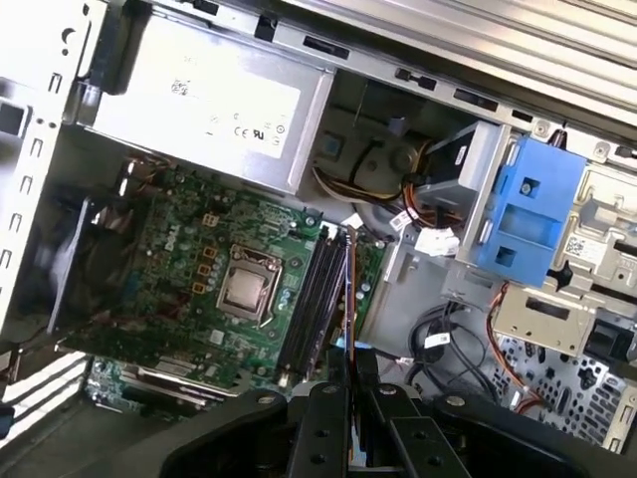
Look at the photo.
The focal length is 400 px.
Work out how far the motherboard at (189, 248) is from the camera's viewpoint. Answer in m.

0.385 metres

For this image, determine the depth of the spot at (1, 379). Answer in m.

0.261 metres

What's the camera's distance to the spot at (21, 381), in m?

0.286 metres

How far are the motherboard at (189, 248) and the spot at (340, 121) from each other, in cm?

19.4 centimetres

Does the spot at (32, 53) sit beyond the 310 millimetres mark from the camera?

no

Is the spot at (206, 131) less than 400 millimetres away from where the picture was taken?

yes

